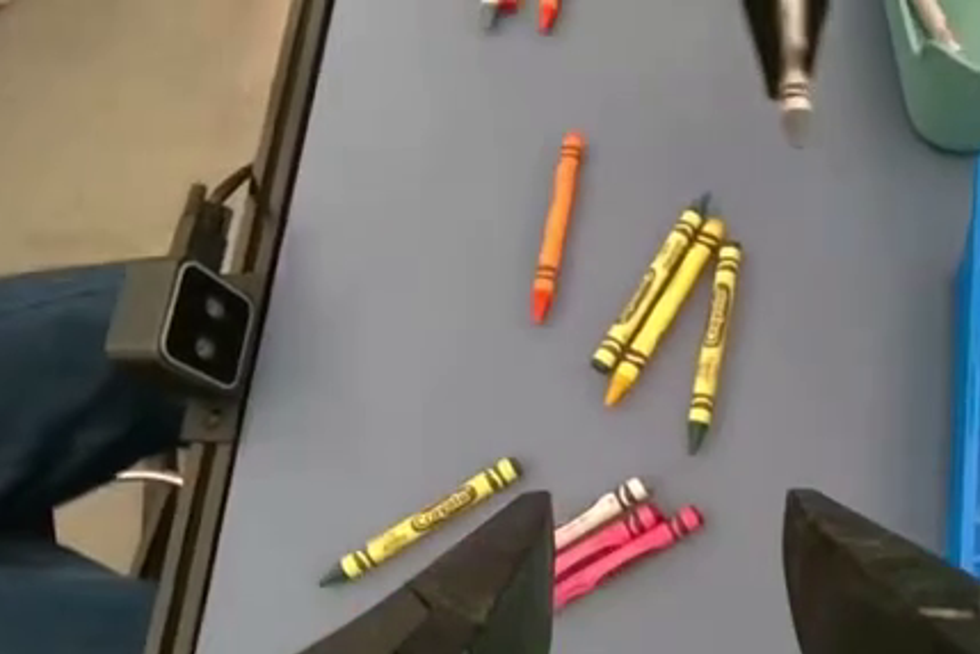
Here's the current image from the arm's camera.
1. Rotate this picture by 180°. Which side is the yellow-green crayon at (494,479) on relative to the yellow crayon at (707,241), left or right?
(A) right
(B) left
A
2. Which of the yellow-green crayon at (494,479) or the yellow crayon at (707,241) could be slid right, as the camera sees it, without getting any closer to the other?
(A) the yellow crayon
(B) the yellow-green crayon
A
